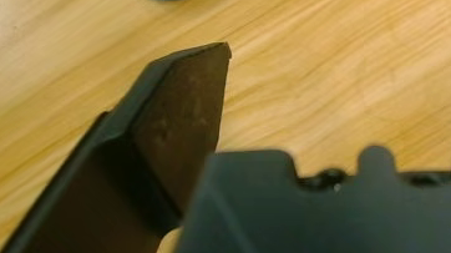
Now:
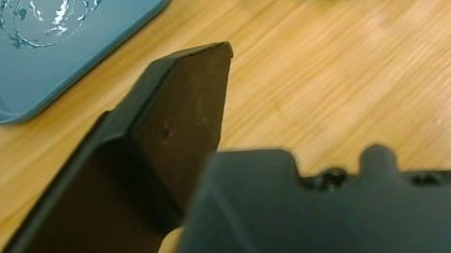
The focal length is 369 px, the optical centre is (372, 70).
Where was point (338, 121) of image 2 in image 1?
[444, 49]
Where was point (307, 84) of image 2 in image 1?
[421, 10]
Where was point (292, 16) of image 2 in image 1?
out of view
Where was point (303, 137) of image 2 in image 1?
[411, 57]
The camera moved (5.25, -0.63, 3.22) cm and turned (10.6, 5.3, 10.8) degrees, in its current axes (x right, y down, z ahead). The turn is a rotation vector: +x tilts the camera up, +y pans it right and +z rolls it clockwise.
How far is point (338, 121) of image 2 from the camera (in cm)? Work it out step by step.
Match in image 1: (444, 49)
Lens distortion: small
Corrected for the turn = (444, 49) rotated by (-10.6, -5.3, -10.8) degrees = (411, 107)
Disparity in x = 411 - 338 = 73 px
Pixels from centre = 411 - 372 = 39 px
Depth = (focal length * move right - pixels from centre * move ahead) / disparity = (369 * 5.25 - 39 * 3.22) / 73 = (1937.25 - 125.58) / 73 = 1811.67 / 73 = 24.8 cm
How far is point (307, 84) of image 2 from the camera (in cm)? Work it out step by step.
Match in image 1: (421, 10)
Lens distortion: small
Corrected for the turn = (421, 10) rotated by (-10.6, -5.3, -10.8) degrees = (381, 74)
Disparity in x = 381 - 307 = 74 px
Pixels from centre = 381 - 372 = 9 px
Depth = (focal length * move right - pixels from centre * move ahead) / disparity = (369 * 5.25 - 9 * 3.22) / 74 = (1937.25 - 28.98) / 74 = 1908.27 / 74 = 25.8 cm
